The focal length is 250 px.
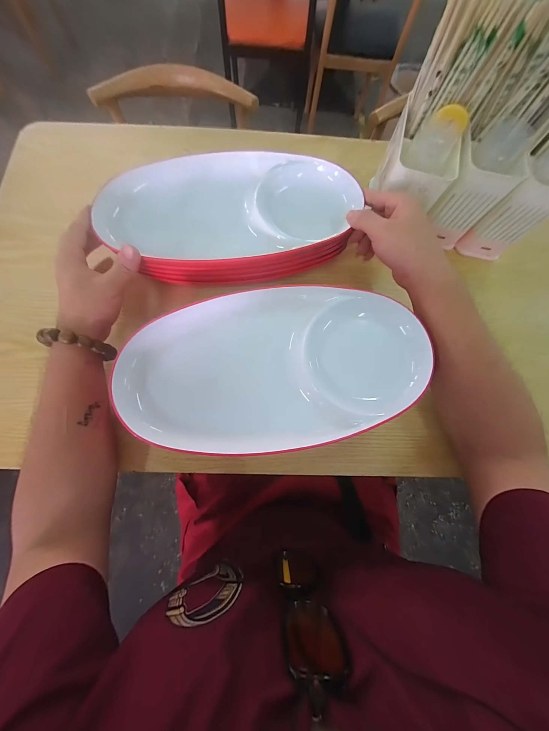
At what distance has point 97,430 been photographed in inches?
11.75

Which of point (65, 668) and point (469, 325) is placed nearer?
point (65, 668)

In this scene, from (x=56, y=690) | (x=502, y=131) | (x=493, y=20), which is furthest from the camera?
(x=502, y=131)

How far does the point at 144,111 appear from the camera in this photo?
53.81 inches

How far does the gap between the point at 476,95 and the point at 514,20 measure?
52mm

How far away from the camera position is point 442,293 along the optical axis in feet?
0.894

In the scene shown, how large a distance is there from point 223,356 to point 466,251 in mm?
445

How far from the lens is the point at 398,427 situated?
351 millimetres

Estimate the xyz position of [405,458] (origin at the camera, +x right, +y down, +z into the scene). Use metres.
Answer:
(0.177, 0.126, 0.341)

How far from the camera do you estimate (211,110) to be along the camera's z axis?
4.839 feet

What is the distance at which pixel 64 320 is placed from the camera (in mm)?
276

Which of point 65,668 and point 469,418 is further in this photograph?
point 469,418

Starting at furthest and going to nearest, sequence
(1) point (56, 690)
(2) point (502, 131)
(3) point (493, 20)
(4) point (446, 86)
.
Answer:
1. (2) point (502, 131)
2. (4) point (446, 86)
3. (3) point (493, 20)
4. (1) point (56, 690)

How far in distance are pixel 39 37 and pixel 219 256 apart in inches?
83.35

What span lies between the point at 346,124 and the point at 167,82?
1.572 metres

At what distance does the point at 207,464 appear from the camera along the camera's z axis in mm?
331

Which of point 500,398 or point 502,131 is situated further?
point 502,131

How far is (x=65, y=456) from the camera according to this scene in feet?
0.894

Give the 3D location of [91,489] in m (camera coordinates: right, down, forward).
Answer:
(-0.206, 0.140, 0.285)

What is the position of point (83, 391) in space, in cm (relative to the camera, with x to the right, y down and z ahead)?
(-22.1, 3.0, 29.2)

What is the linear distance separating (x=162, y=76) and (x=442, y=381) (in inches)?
33.91

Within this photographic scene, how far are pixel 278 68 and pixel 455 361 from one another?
2048 mm

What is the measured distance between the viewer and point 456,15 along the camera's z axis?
260mm
